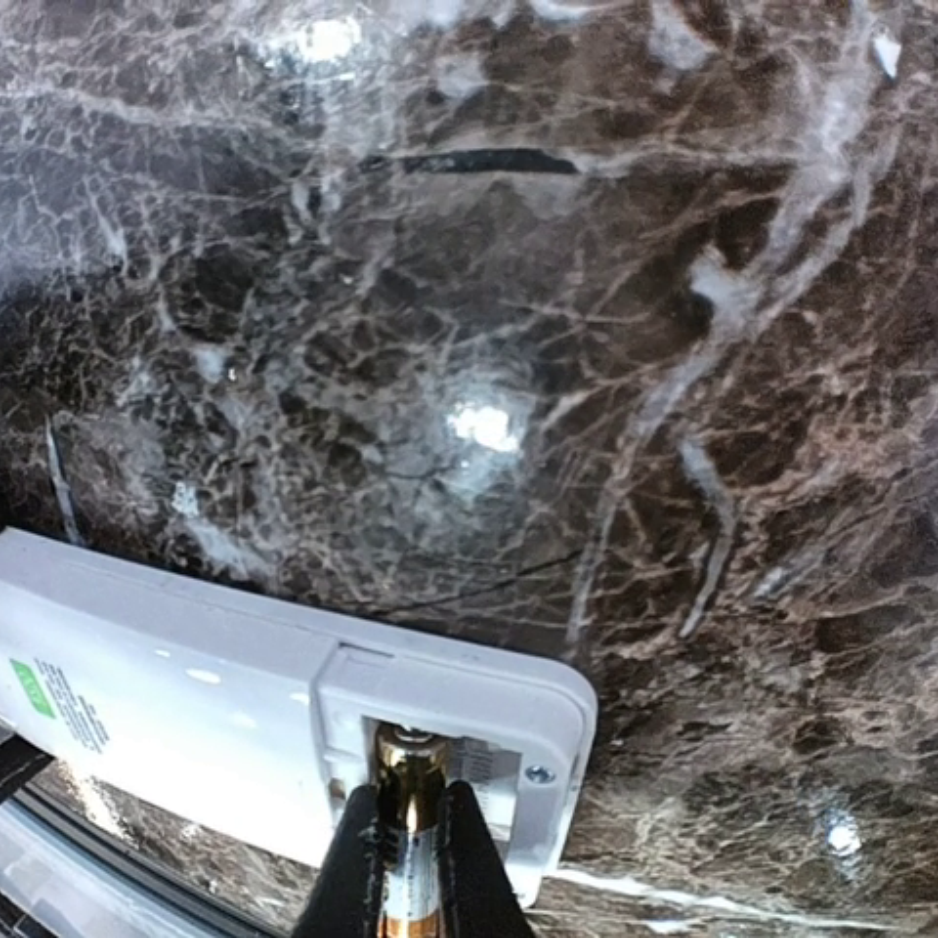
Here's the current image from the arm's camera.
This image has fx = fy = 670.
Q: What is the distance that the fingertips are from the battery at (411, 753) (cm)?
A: About 1.7cm straight-line.
